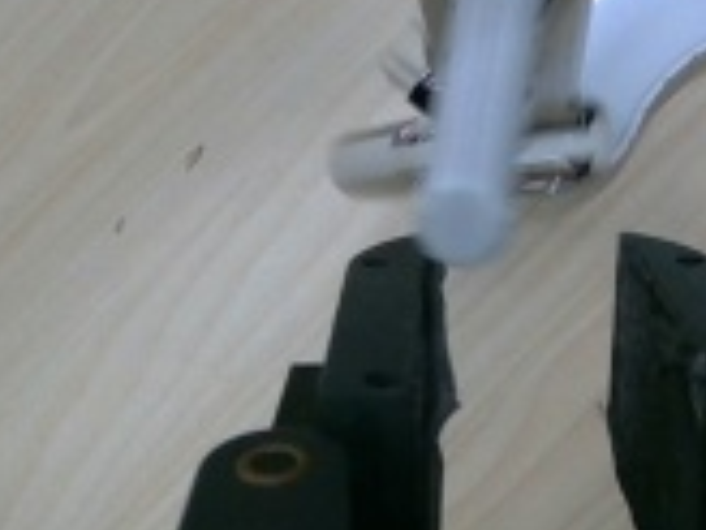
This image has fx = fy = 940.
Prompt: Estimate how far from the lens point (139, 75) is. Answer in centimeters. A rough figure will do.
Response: 31

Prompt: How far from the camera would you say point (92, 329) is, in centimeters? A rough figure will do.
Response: 31

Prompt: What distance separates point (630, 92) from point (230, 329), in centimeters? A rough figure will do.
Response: 14

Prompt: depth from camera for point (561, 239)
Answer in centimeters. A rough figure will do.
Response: 28

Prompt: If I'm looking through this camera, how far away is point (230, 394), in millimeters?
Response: 300

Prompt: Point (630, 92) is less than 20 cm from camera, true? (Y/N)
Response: N

